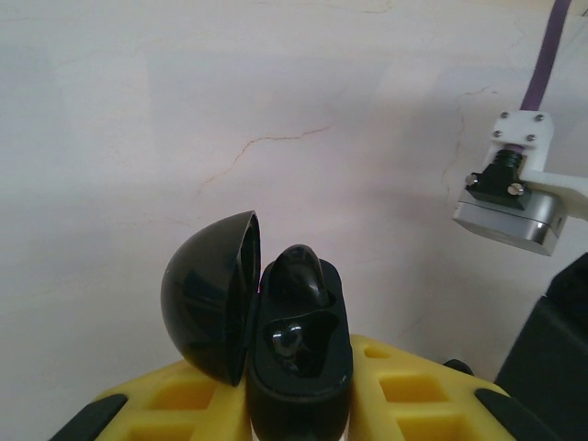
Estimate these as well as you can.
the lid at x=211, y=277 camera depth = 2.7 inches
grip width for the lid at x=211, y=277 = 0.8 inches
